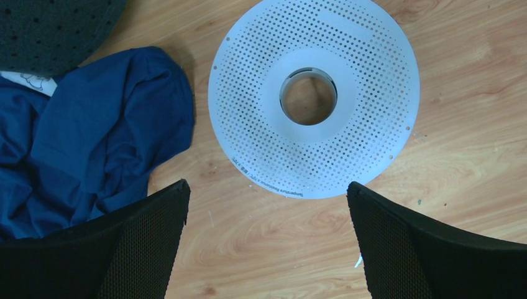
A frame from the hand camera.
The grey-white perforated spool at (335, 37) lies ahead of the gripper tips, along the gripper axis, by 0.16m.
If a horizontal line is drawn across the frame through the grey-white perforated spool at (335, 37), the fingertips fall below it.
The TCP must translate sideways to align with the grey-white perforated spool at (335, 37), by 0.06m to the right.
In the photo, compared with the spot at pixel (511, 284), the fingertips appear higher.
